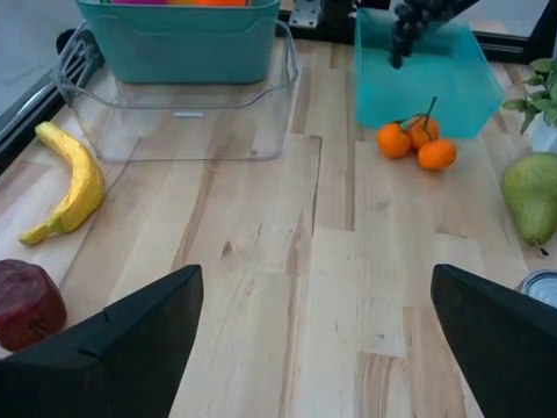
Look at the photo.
Q1. If the green pear stays put and the banana is nudged sideways toward it, is the banana nudged right or left?
A: right B: left
A1. A

Q2. Should I tell a person facing the camera to turn to their right from the green pear to find the banana?
A: yes B: no
A2. A

